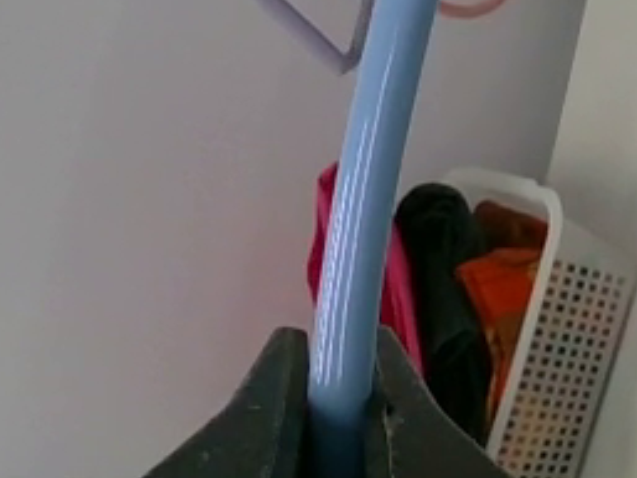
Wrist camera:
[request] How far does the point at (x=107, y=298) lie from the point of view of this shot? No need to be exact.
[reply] 94 cm
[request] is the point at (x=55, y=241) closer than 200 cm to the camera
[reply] yes
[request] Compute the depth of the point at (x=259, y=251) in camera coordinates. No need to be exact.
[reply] 98 cm
